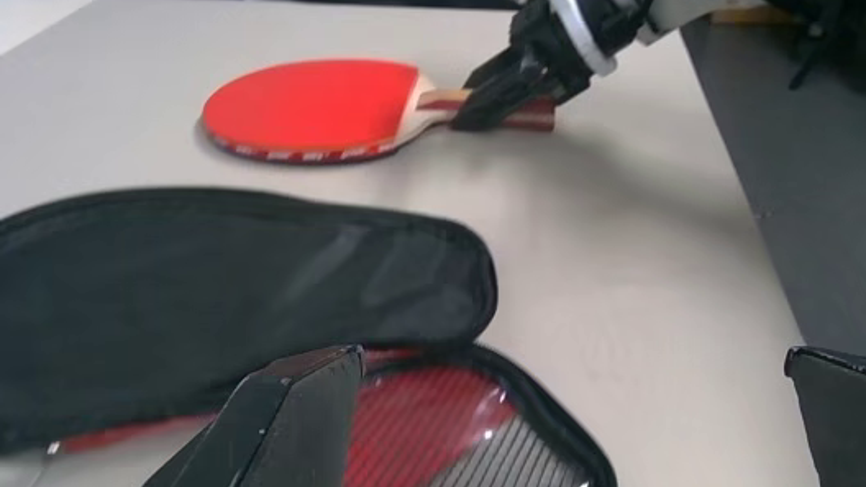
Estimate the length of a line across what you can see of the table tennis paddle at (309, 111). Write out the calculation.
Physical size ≈ 17.7 cm
Endpoints: (204, 111), (455, 111)
Apparent size = 455 − 204 = 251 px
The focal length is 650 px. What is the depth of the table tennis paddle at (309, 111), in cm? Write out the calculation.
Distance = focal length × physical size / apparent size = 650 × 17.7 / 251 = 45.8 cm
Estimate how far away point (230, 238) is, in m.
0.34
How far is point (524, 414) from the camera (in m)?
0.27
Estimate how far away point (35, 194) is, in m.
0.39
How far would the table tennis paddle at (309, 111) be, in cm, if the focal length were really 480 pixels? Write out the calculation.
Distance = focal length × physical size / apparent size = 480 × 17.7 / 251 = 33.8 cm
